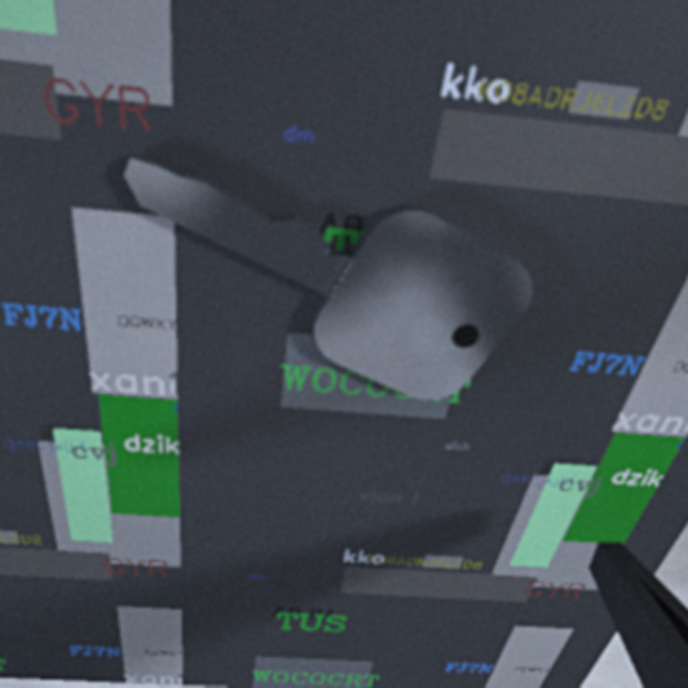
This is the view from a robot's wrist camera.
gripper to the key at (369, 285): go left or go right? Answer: Going by the photo, right.
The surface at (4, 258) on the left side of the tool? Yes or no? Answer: Yes.
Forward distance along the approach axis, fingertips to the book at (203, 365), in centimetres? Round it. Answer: Approx. 1 cm.
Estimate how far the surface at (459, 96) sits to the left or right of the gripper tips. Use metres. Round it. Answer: Close to 0.02 m to the right.
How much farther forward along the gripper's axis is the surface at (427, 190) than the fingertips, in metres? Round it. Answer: Approximately 0.01 m.
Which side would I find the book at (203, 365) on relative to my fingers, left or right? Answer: Left, no doubt.
